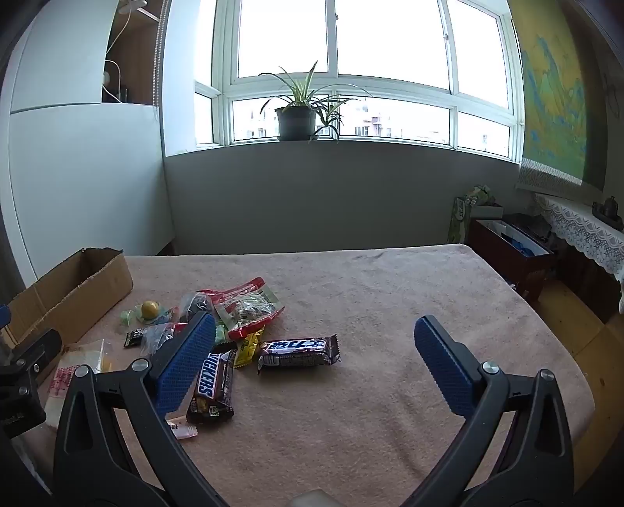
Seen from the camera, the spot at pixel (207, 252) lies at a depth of 88.4 centimetres.
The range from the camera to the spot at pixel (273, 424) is 14.8 centimetres.
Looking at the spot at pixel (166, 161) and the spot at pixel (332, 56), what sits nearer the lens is the spot at pixel (166, 161).
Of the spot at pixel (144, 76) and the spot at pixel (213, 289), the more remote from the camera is the spot at pixel (144, 76).
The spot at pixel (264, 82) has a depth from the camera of 125.1 centimetres.
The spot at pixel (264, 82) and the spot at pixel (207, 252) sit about 113.0 centimetres from each other.
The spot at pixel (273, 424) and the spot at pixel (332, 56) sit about 172.5 centimetres from each other.
